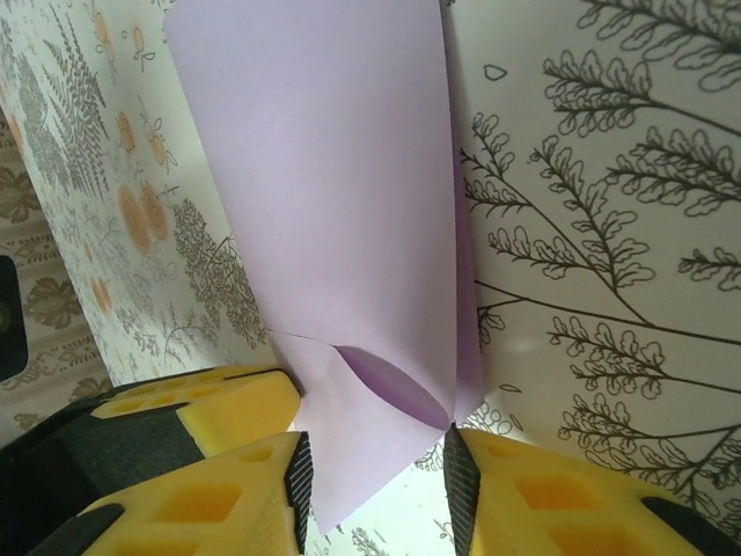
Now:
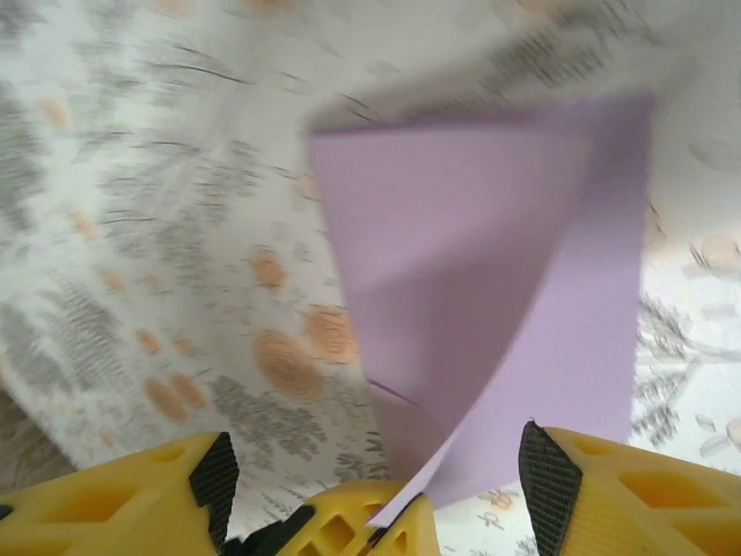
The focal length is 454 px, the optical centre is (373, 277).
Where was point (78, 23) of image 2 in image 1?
out of view
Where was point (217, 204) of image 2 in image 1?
out of view
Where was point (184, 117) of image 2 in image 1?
out of view
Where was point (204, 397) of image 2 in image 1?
[167, 226]
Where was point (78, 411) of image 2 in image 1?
[70, 211]
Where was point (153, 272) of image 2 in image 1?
[140, 20]
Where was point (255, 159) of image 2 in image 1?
out of view
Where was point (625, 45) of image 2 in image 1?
out of view
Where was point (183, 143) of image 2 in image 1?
out of view
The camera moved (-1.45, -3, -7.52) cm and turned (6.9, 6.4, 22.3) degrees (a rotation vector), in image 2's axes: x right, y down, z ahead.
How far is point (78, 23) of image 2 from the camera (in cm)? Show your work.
Match in image 1: out of view, so can't triangulate
Estimated depth ≈ 17.3 cm
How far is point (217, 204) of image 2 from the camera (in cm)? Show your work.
Match in image 1: out of view, so can't triangulate
Estimated depth ≈ 18.4 cm
